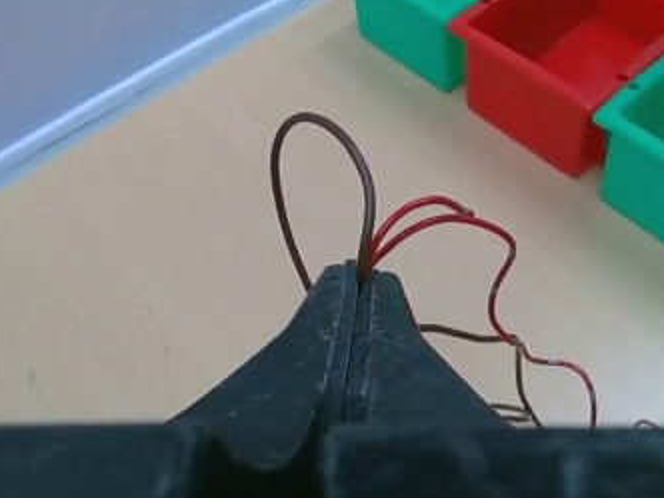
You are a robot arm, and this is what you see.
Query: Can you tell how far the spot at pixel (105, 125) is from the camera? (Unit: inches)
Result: About 24.5 inches
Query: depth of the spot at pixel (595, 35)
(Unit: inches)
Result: About 22.9 inches
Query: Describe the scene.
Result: A dark gripper holds brown and red wires between its closed fingers above a light, wood-toned surface. Red and green plastic bins sit at the upper right. A pale strip and a grey-blue area are at the upper left.
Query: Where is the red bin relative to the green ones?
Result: The red bin is between the two green bins.
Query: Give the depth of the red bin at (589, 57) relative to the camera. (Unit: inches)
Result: About 22.4 inches
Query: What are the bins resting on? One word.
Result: Table
